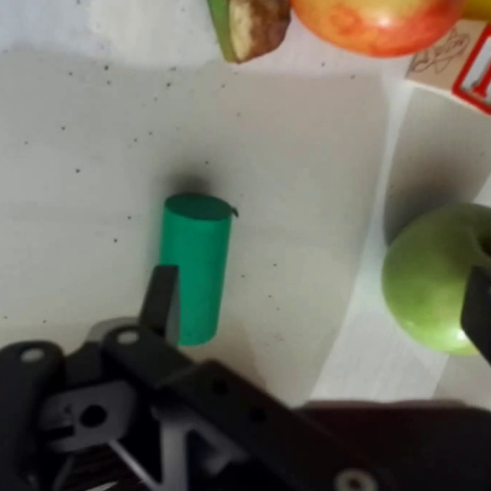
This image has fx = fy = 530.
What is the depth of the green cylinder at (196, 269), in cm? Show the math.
Actual size ~ 3.0 cm
Edges: (156, 263), (225, 275)
Size in pixels = sqrt((225 - 156)**2 + (275 - 263)**2) = 70 px
Depth = focal length * actual size / size in pixels = 530 * 3.0 / 70 = 22.7 cm
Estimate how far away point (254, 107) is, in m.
0.22
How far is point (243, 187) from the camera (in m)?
0.24
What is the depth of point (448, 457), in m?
0.08
